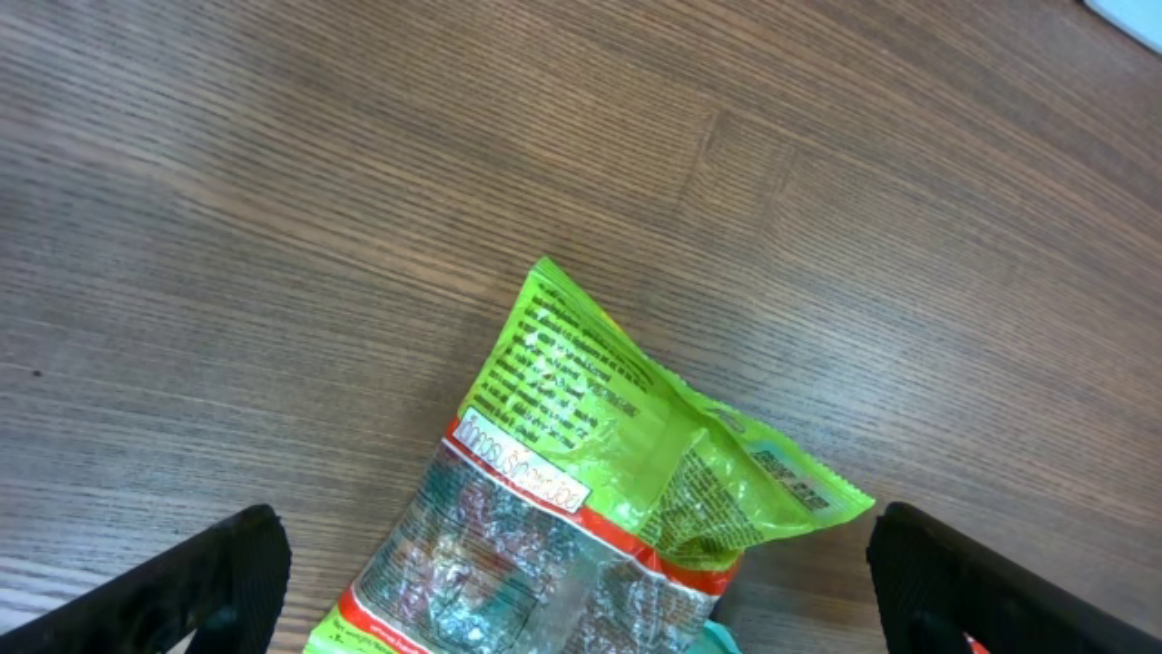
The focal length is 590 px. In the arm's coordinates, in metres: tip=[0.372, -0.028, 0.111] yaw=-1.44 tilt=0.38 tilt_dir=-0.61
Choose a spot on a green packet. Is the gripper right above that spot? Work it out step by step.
Green packet: pixel (607, 484)
Spot straight below the gripper: (493, 373)
Error right in the picture ≈ 0.033 m
Error up in the picture ≈ -0.033 m
Picture right, in the arm's axes = (cos(yaw), sin(yaw)) = (cos(-1.44), sin(-1.44)) = (0.130, -0.991)
Picture up, in the arm's axes = (-sin(yaw), cos(yaw)) = (0.991, 0.130)
Move = error right × picture right + error up × picture up = 0.033 × (0.130, -0.991) + (-0.033) × (0.991, 0.130) = (-0.028, -0.037) m
Target = tip + move = (0.372, -0.028) + (-0.028, -0.037) = (0.344, -0.065) m
Distance to move = √((-0.028)² + (-0.037)²) = 0.046 m
Lined up (within 0.02 m)? 0.046 ≥ 0.02, so no
